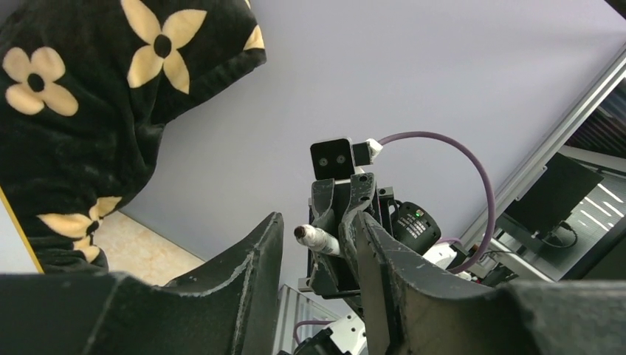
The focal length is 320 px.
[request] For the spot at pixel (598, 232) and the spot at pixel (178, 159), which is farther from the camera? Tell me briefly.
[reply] The spot at pixel (598, 232) lies farther out.
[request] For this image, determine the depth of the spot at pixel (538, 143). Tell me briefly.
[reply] 0.736 meters or so.
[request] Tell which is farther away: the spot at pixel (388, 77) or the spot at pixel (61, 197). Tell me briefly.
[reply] The spot at pixel (388, 77), it's more distant.
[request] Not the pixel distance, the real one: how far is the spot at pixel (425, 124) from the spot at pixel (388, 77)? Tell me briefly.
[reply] 0.136 meters or so.
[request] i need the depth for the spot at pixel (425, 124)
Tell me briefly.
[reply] Around 0.720 meters.
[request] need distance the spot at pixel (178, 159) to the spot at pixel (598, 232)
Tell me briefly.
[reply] Somewhere around 5.350 meters.
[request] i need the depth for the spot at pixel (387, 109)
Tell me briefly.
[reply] 0.708 meters, roughly.
